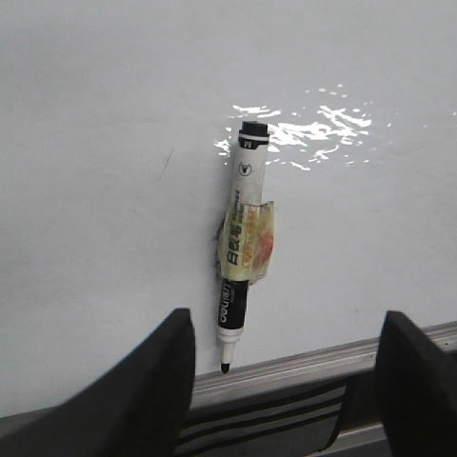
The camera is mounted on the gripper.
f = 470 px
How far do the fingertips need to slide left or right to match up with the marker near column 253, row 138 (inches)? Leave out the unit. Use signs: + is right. -0.6
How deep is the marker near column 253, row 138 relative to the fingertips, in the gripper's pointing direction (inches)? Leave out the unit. 4.7
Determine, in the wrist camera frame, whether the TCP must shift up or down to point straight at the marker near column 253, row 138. up
